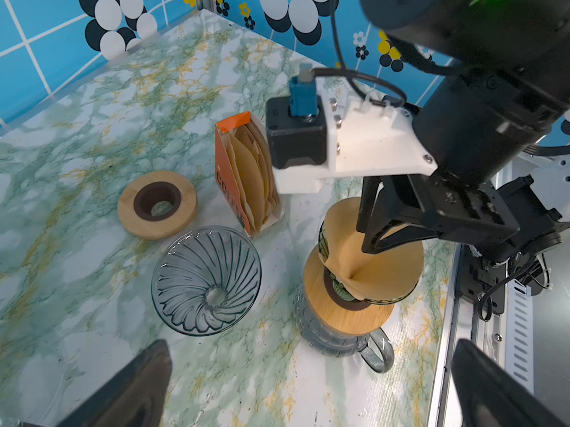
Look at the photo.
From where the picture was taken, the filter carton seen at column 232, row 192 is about 0.411 meters away.
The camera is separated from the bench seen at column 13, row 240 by 0.405 meters.
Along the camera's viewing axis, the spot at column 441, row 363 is 0.377 meters out.
